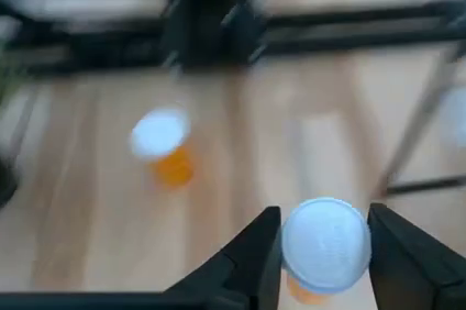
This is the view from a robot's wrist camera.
**What would you say the width of the white cap at <326, 245> is?
a. 4.6 centimeters
b. 0.6 centimeters
c. 2.3 centimeters
d. 1.2 centimeters**
c

